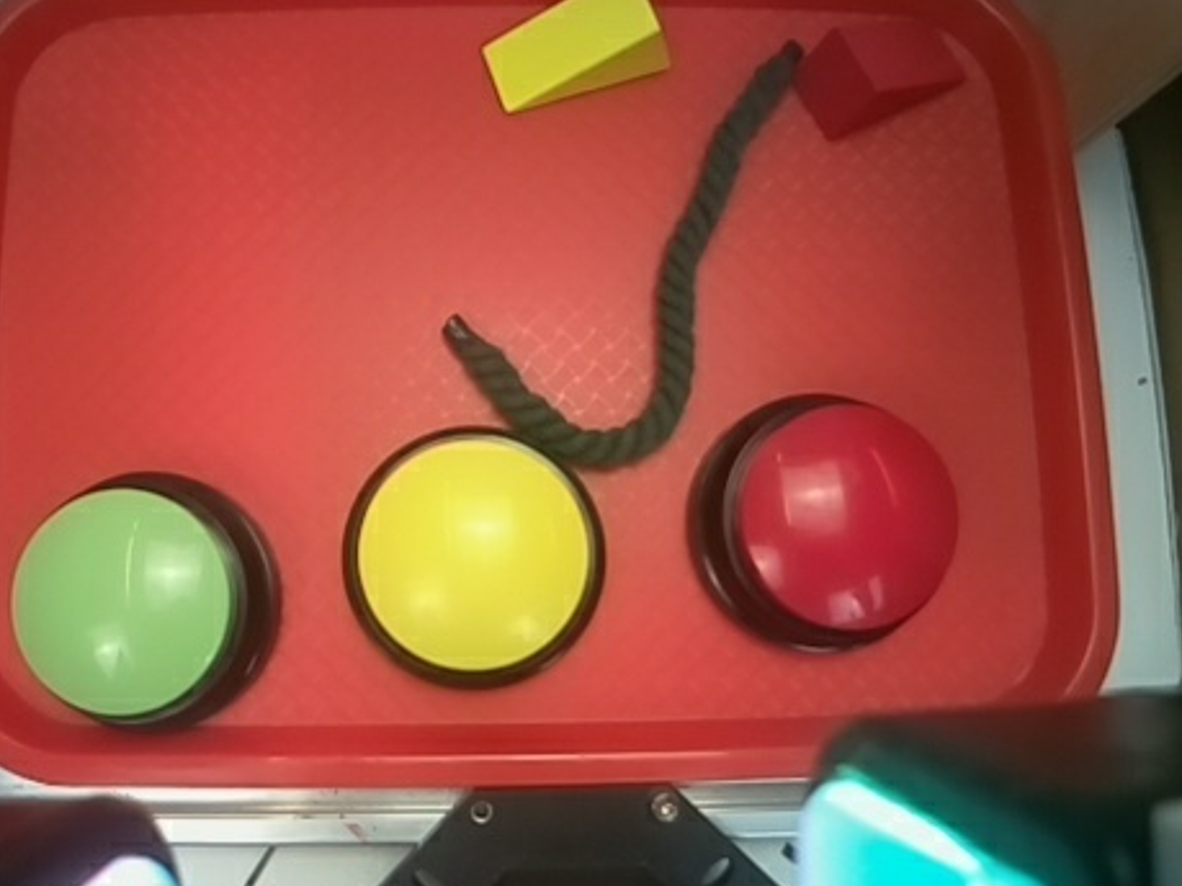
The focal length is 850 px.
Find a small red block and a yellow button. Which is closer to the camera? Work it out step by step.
Small red block: pixel (871, 81), depth: about 29.1 cm
Yellow button: pixel (475, 552), depth: about 25.9 cm
Depths: 25.9 < 29.1
Closer to the camera: yellow button
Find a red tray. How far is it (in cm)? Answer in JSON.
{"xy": [493, 199], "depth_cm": 30.8}
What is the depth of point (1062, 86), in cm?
29.9
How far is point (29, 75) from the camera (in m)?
0.310
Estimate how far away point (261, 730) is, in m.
0.290
